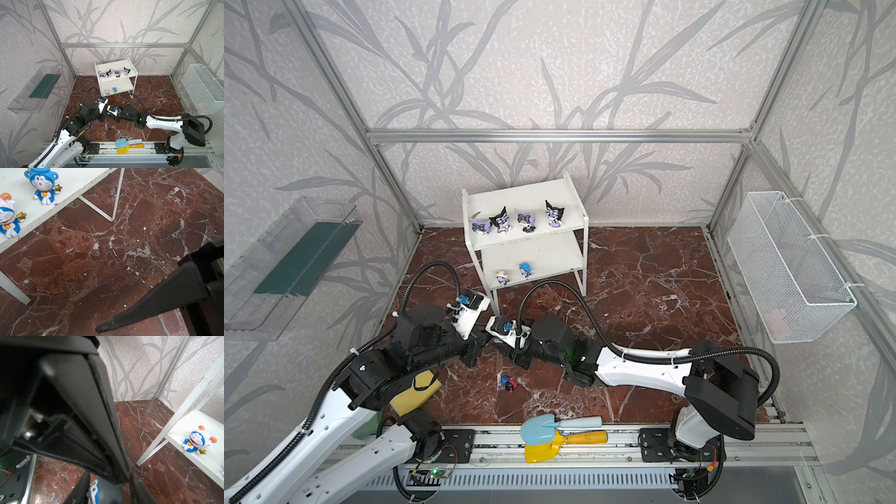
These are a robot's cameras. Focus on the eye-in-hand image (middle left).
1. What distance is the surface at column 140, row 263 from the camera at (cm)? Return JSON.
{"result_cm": 38.6}
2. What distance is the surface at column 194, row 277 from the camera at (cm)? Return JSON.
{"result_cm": 8.5}
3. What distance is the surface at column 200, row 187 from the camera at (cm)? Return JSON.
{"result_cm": 59.5}
